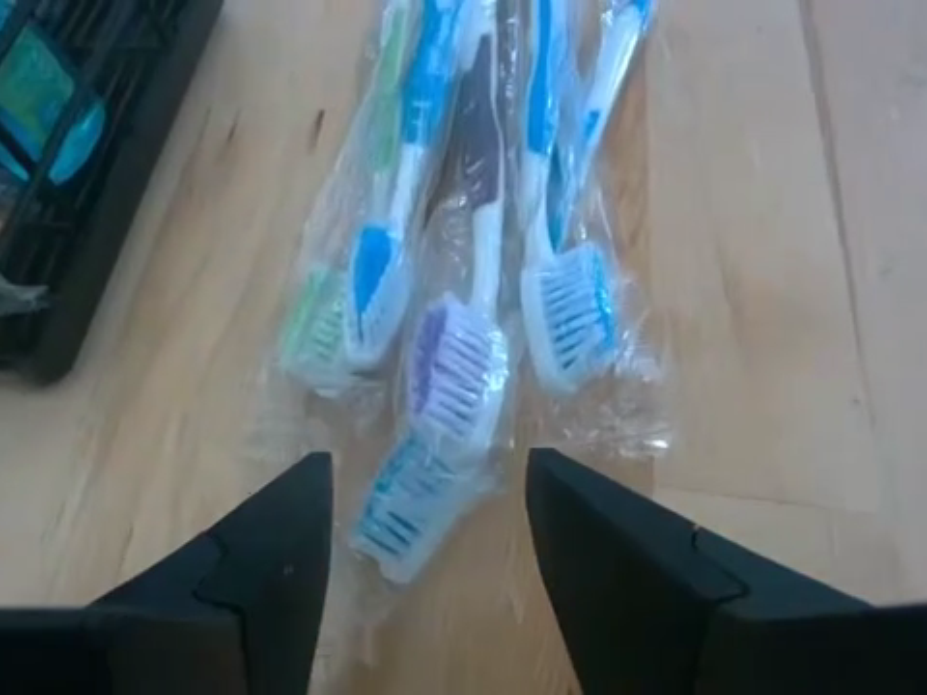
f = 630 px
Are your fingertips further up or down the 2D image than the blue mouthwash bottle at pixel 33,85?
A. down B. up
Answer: A
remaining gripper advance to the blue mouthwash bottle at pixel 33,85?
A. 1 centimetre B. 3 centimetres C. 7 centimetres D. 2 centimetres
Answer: C
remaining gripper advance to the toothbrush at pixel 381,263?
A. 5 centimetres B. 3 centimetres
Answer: B
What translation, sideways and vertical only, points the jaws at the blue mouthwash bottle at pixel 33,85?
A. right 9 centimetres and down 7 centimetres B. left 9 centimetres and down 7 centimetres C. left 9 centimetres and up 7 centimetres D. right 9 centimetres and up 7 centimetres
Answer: C
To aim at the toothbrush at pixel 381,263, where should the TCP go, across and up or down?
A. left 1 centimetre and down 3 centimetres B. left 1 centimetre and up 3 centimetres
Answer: B
